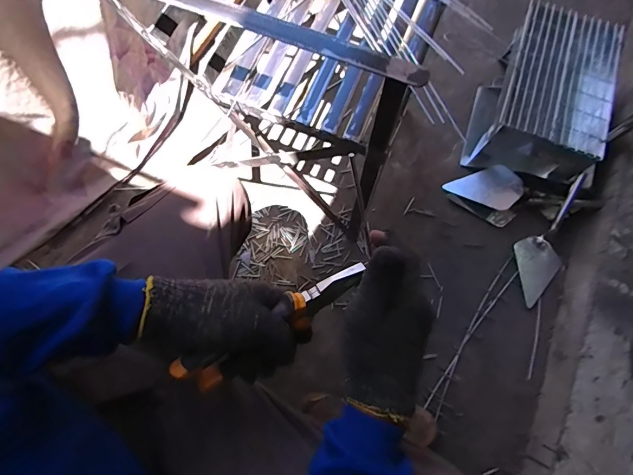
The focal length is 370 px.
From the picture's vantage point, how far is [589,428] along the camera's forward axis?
2.419ft

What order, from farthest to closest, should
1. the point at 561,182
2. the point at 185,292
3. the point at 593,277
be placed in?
the point at 561,182 > the point at 593,277 > the point at 185,292

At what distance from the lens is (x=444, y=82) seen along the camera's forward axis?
3.486ft

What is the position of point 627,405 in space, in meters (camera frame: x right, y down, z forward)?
(0.606, 0.328, 0.756)

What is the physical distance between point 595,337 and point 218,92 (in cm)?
86.0

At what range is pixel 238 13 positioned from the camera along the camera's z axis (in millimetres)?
382

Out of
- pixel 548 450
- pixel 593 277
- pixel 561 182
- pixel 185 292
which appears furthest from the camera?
pixel 561 182

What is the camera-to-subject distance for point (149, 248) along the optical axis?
467mm

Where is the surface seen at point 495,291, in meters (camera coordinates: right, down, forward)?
(0.422, 0.129, 0.905)

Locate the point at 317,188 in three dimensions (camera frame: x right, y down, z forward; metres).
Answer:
(0.000, -0.124, 0.955)

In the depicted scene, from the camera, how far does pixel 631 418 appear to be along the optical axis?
2.460 ft

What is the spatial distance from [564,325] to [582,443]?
9.12 inches

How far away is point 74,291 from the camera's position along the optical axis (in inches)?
10.88

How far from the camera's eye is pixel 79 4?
2.335 ft

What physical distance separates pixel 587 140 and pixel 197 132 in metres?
0.901

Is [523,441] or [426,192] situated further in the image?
[426,192]

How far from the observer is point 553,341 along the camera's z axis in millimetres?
853

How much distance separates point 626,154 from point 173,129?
1.109 metres

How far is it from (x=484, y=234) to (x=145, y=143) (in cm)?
87.0

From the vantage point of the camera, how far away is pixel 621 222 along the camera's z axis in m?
0.867

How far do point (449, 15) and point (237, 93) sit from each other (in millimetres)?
851

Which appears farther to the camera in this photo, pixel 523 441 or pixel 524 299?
pixel 524 299
